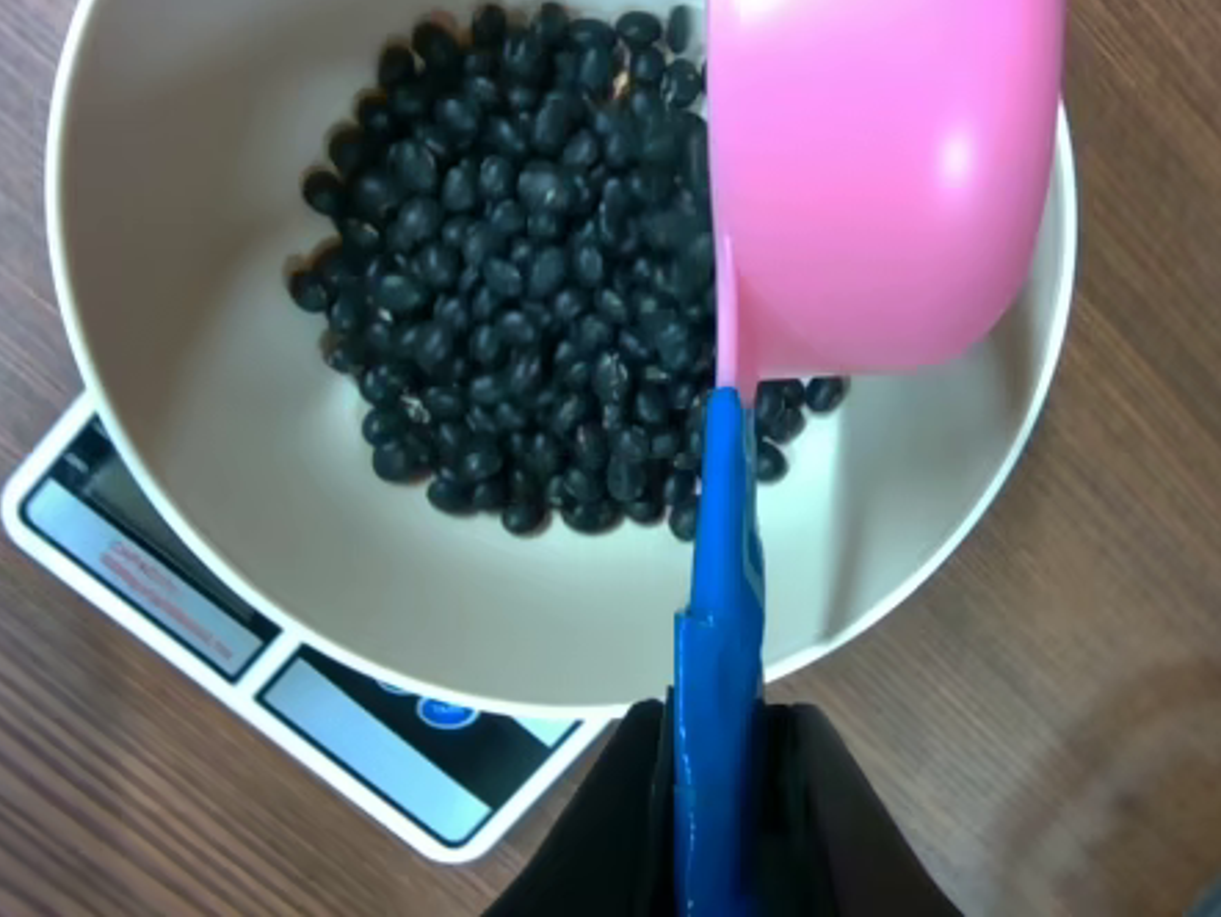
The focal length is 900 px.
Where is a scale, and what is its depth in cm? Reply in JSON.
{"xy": [443, 766], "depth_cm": 23.5}
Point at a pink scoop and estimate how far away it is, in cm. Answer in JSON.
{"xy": [885, 23], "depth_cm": 9.2}
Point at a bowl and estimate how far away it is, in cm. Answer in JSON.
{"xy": [238, 15], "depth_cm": 15.6}
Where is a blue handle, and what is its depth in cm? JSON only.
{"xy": [719, 639], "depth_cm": 7.6}
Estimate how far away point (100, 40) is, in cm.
13.6
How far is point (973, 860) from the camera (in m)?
0.279
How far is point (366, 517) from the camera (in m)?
0.181
